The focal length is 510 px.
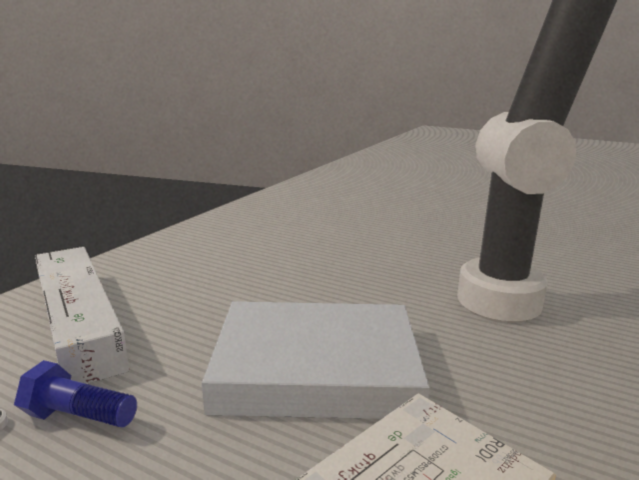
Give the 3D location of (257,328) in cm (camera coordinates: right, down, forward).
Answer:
(-4.7, 6.7, 38.3)

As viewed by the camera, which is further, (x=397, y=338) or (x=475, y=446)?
(x=397, y=338)

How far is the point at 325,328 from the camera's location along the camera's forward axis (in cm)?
38.5

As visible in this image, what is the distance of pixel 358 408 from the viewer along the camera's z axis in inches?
12.87

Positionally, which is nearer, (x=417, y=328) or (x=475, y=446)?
(x=475, y=446)

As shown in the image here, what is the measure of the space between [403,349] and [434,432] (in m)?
0.13

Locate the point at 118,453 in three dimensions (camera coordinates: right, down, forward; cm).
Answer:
(-11.9, 12.6, 29.9)

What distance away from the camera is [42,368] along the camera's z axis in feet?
1.06

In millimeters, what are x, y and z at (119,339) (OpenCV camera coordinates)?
(-143, 71, 361)

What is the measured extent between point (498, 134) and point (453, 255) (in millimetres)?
205

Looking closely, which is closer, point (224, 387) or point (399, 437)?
point (399, 437)

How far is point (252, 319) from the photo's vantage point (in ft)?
1.30

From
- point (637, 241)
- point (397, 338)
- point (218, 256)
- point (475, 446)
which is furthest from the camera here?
point (637, 241)

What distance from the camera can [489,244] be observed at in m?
0.45

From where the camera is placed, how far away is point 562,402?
34.9 cm

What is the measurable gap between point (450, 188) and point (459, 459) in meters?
0.71

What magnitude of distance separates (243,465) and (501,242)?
11.05 inches

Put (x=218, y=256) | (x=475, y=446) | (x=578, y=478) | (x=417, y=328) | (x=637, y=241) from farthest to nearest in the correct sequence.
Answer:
(x=637, y=241) → (x=218, y=256) → (x=417, y=328) → (x=578, y=478) → (x=475, y=446)

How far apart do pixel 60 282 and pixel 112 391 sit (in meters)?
0.16

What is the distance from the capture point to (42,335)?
41.9 cm

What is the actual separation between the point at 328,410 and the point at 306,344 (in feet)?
0.17

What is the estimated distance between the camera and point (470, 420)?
33.0 cm

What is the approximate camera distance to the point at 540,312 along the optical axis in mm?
457
